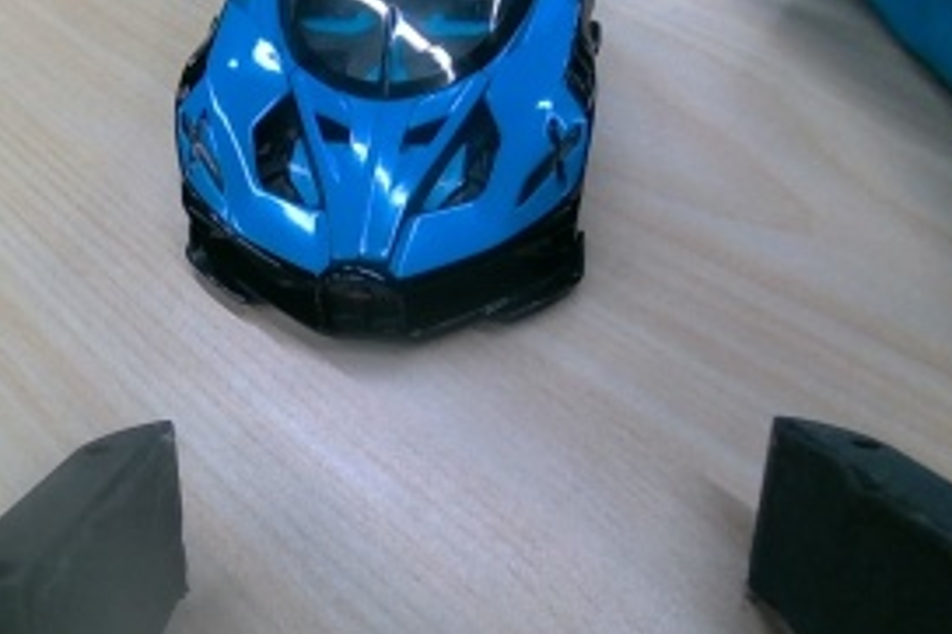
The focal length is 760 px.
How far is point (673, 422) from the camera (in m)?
0.11
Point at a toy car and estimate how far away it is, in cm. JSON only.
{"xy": [383, 113], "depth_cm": 11.3}
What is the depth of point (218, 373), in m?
0.12
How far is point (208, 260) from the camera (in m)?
0.13
